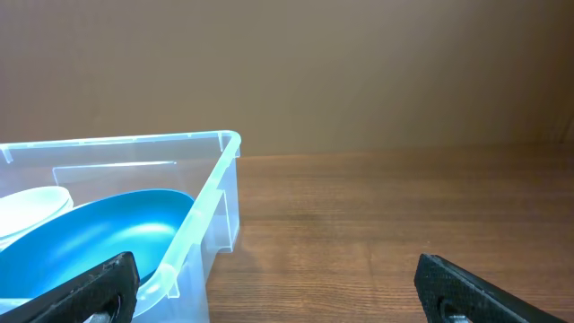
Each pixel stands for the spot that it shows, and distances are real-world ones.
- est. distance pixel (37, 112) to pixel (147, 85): 26.5 centimetres
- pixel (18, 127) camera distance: 64.2 centimetres
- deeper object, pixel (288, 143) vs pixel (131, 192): Pixel (288, 143)
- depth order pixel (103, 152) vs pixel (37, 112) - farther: Pixel (37, 112)
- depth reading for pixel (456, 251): 34.6 centimetres
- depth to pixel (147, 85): 58.3 centimetres
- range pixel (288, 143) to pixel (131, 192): 33.2 centimetres
